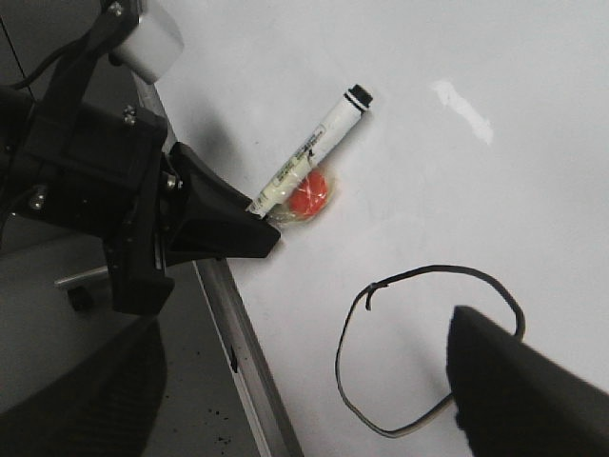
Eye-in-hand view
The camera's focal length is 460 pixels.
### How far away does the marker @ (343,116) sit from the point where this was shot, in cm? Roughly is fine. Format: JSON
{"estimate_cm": 27}

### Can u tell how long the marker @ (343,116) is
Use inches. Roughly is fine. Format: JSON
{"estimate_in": 4}

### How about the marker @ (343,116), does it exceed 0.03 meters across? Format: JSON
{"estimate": false}

